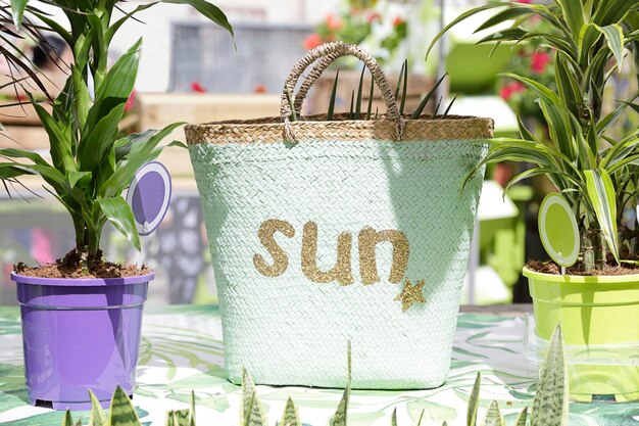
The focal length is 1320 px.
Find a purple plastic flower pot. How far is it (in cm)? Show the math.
Pixel: (80, 337)
Opposite edges: (52, 406), (104, 279)
Apparent size = √((104 - 52)² + (406 - 279)²) = 137 px
Real size ≈ 16.2 cm
Distance = focal length × real size / apparent size = 1320 × 16.2 / 137 = 156.1 cm
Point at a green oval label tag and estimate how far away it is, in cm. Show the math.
Pixel: (558, 230)
Opposite edges: (550, 194), (568, 267)
Apparent size = √((568 - 550)² + (267 - 194)²) = 75 px
Real size ≈ 9.1 cm
Distance = focal length × real size / apparent size = 1320 × 9.1 / 75 = 160.2 cm
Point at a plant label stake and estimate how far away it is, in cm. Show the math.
Pixel: (149, 199)
Opposite edges: (139, 269), (154, 161)
Apparent size = √((154 - 139)² + (269 - 161)²) = 109 px
Real size ≈ 13.5 cm
Distance = focal length × real size / apparent size = 1320 × 13.5 / 109 = 163.5 cm
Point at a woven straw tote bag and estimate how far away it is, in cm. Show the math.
Pixel: (339, 239)
Opposite edges: (330, 43), (342, 386)
Apparent size = √((342 - 330)² + (386 - 43)²) = 343 px
Real size ≈ 43.8 cm
Distance = focal length × real size / apparent size = 1320 × 43.8 / 343 = 168.6 cm
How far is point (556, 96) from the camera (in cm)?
160.7
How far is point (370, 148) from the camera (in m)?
1.656
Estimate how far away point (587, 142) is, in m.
1.625
